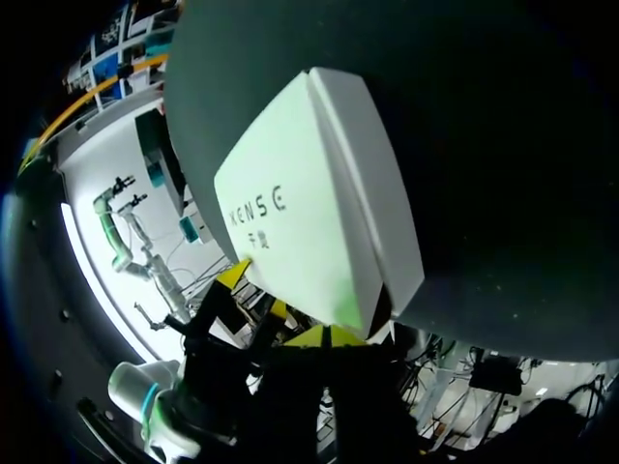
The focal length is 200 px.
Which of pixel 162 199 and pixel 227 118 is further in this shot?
pixel 162 199

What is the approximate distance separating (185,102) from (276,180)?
414 millimetres

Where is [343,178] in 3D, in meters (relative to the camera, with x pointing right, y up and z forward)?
(0.009, 0.030, 0.084)

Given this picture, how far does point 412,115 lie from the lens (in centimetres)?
8.2

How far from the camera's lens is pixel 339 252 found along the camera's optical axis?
0.094m

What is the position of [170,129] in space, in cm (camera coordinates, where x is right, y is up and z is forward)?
(-52.6, 40.9, 45.7)

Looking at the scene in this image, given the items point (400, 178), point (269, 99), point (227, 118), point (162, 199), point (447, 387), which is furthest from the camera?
point (162, 199)

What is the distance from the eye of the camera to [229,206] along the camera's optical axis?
18.9 centimetres

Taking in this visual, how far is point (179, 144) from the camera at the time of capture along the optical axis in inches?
17.30

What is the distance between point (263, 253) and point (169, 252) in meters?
3.090

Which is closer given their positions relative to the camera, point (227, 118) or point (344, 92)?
point (344, 92)

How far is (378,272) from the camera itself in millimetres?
102

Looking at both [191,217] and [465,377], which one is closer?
[465,377]

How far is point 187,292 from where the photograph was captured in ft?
5.253

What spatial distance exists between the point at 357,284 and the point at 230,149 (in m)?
0.247

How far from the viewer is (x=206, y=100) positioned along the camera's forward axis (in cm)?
20.7

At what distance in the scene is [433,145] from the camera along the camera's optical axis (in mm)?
84

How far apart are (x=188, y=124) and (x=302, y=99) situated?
42.4 cm

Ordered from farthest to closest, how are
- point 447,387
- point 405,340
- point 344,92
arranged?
point 405,340
point 447,387
point 344,92

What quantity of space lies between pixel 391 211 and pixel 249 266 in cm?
16.1

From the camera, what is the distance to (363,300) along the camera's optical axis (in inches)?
3.91

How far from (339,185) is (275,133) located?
5.0 cm

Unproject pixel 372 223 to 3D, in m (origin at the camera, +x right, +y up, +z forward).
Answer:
(0.023, 0.011, 0.092)
